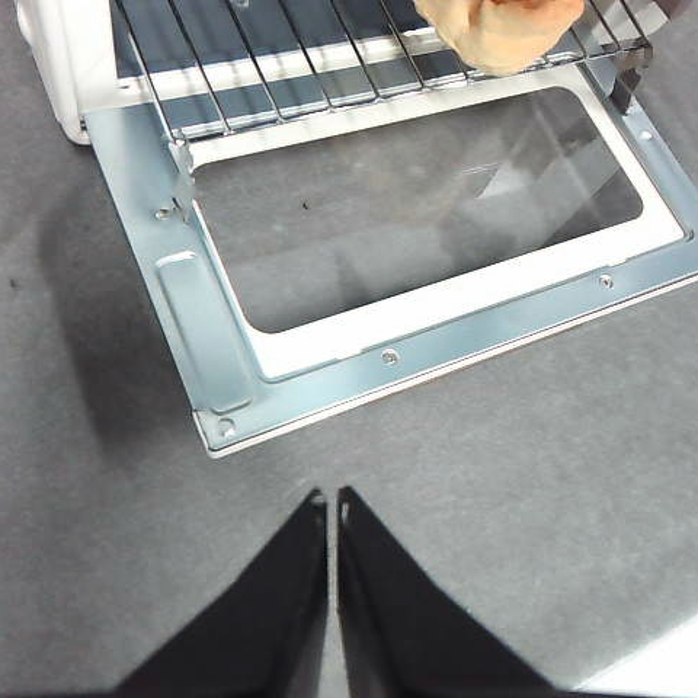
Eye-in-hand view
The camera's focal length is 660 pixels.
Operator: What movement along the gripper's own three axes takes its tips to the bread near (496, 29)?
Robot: right 0.069 meters, up 0.100 meters and forward 0.196 meters
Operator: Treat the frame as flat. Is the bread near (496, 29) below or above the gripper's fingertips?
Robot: above
